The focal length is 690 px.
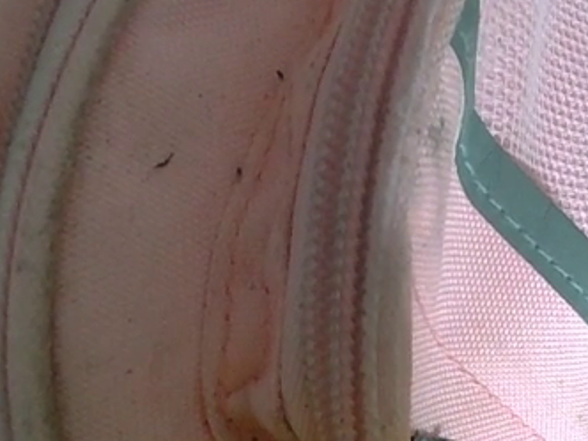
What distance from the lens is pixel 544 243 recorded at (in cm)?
11.9

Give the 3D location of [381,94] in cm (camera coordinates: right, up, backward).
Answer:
(1.0, 1.4, -7.8)

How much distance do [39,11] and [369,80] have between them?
45 mm

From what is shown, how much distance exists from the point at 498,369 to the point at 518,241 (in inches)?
0.86

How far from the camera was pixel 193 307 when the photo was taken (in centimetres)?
9.5

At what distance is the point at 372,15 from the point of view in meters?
0.081

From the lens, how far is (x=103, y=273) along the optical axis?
94 millimetres

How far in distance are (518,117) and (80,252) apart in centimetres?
7.3

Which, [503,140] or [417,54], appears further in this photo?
[503,140]

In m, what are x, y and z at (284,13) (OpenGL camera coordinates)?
(-0.001, 0.029, -0.099)

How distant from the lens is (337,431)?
0.255 ft

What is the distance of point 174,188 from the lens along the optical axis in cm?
9.6

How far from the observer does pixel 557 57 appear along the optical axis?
0.401 ft

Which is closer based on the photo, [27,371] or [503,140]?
[27,371]

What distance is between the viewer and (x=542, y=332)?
0.394 ft

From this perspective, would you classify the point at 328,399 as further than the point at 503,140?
No

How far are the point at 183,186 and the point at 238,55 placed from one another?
0.065ft

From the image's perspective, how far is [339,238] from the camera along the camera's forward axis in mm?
78

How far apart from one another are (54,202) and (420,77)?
0.161 ft

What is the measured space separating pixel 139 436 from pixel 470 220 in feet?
0.190

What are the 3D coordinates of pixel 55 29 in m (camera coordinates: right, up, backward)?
(-0.030, 0.025, -0.093)
